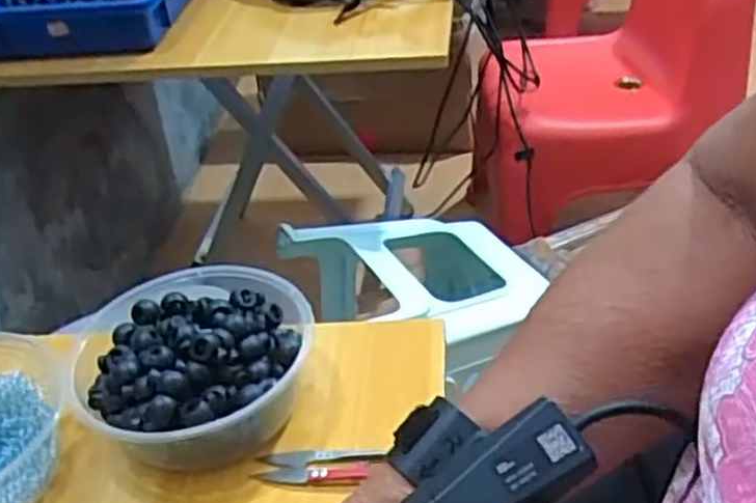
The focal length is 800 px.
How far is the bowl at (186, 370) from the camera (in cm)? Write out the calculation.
Edges: (71, 362), (306, 362)
Real span ≈ 14.4 cm
Span in pixels = 306 − 71 = 235 px
Depth = focal length × real span / span in pixels = 800 × 14.4 / 235 = 49.0 cm
